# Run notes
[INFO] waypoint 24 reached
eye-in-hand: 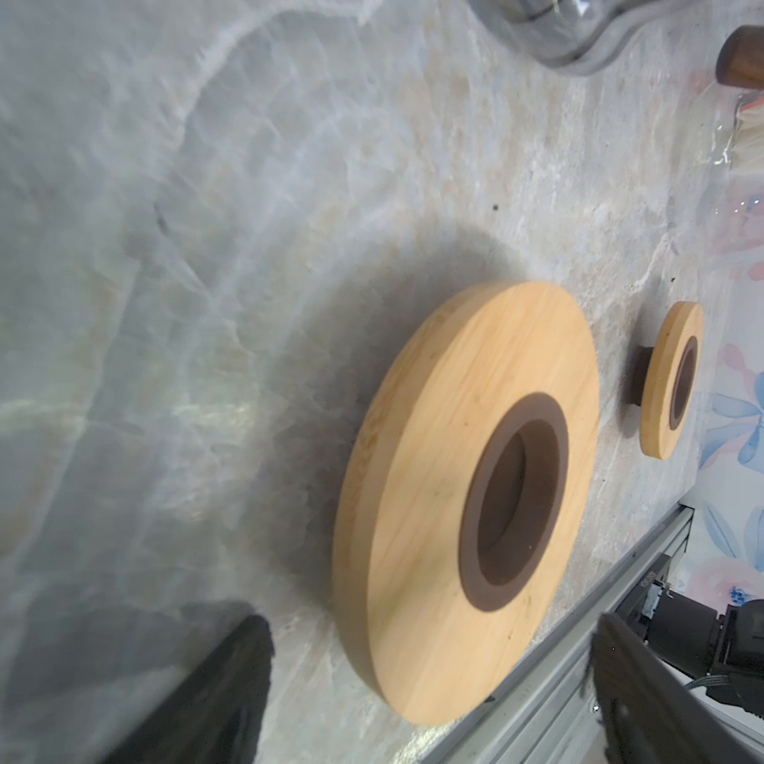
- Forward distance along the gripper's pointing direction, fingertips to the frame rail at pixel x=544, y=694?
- 9.2cm.
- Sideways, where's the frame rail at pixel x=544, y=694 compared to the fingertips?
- 7.1cm to the right.
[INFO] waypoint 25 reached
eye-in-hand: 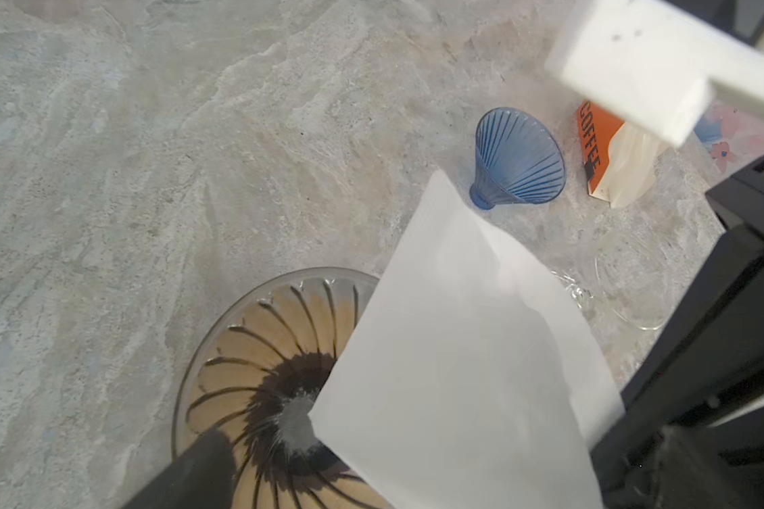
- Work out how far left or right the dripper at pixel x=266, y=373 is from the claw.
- 8.4cm to the left.
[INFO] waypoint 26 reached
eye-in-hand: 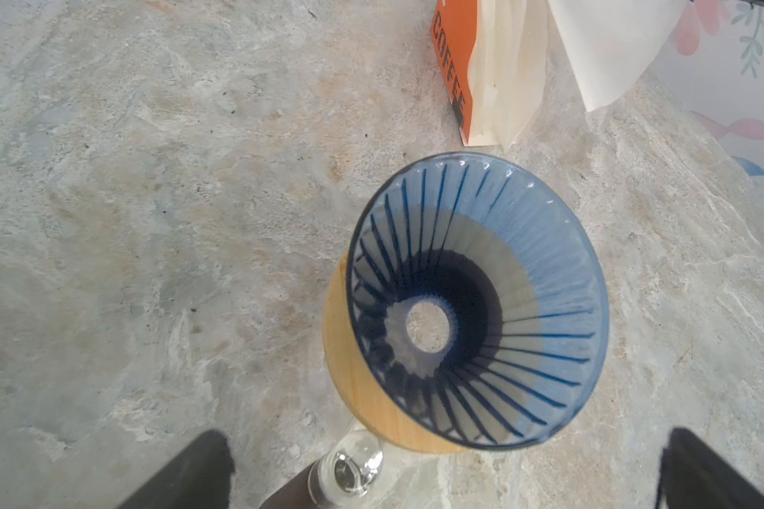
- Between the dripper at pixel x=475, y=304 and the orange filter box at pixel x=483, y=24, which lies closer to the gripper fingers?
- The dripper.
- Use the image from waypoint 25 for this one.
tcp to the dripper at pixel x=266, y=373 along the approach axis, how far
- 9.7cm.
